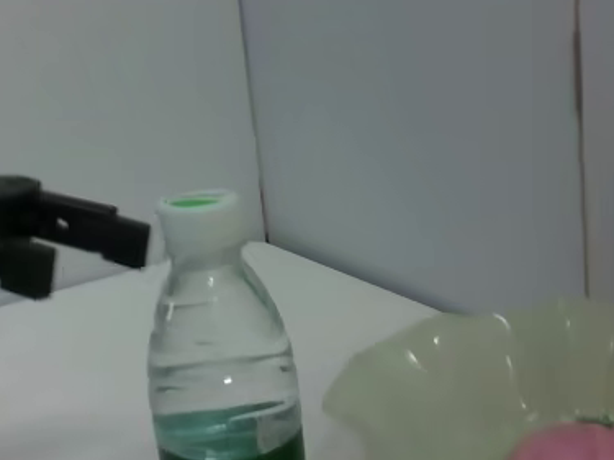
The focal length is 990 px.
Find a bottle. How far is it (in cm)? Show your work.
Pixel: (231, 424)
Endpoints: (149, 399), (297, 382)
Size in the image = √((297 − 149)² + (399 − 382)²) = 149 px
True size ≈ 5.9 cm
Depth = focal length × true size ÷ size in the image = 990 × 5.9 ÷ 149 = 39.2 cm
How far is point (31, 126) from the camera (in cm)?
83.2
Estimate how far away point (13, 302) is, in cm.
85.5
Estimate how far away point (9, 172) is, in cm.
83.2
